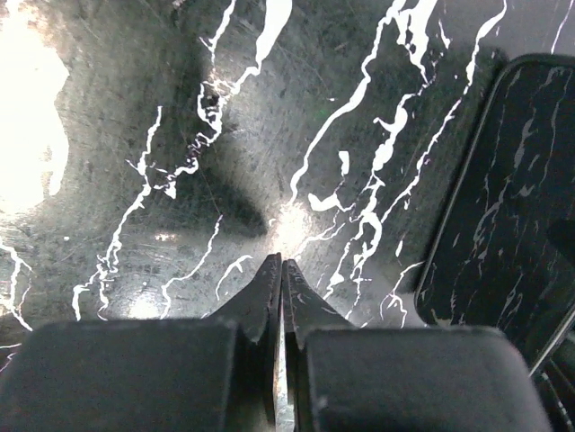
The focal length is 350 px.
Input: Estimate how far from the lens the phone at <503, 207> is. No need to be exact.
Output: 16 centimeters
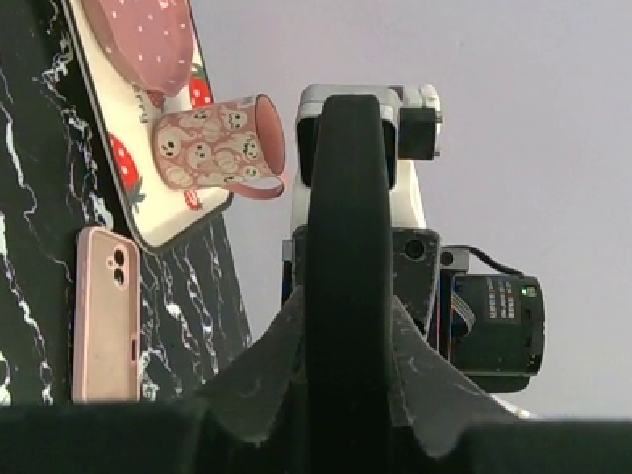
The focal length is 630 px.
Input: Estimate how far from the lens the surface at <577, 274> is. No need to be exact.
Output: 80 centimeters
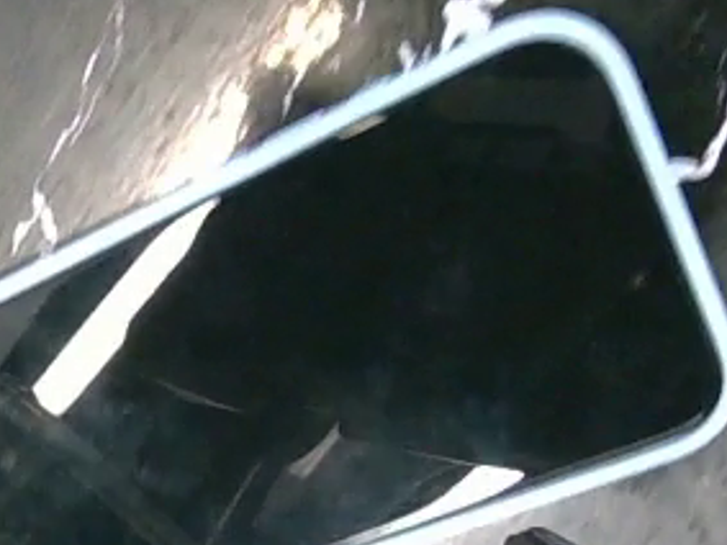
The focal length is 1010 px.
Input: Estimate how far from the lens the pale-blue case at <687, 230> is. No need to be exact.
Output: 16 centimeters
